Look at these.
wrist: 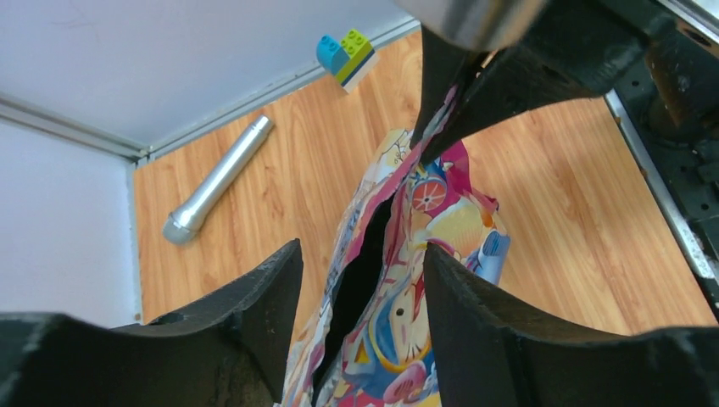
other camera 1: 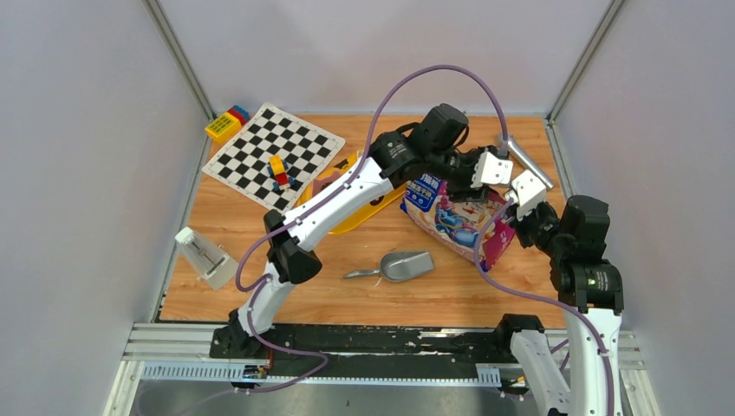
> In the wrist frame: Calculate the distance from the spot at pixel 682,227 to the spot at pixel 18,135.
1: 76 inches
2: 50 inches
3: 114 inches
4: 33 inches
4
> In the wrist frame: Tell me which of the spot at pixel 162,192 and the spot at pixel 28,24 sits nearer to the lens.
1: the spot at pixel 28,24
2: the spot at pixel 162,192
1
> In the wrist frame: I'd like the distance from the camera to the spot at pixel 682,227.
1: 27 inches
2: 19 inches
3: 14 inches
3
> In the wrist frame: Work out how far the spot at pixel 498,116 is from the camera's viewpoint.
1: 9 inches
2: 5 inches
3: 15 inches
2
